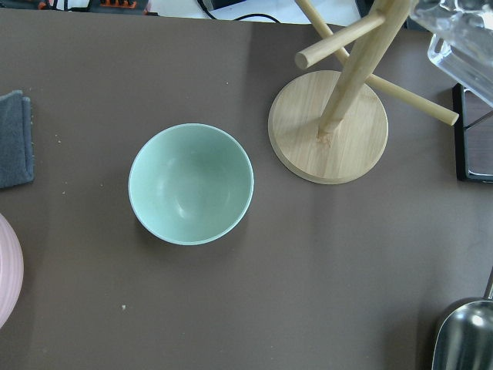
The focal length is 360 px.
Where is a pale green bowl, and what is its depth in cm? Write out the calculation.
Position in the image: (190, 180)
Edges: (129, 184), (253, 184)
Apparent size = 253 - 129 = 124 px
Physical size ≈ 13.3 cm
Distance = focal length × physical size / apparent size = 360 × 13.3 / 124 = 38.6 cm
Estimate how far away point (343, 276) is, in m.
0.416
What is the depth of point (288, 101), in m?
0.453
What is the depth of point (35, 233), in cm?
42.8
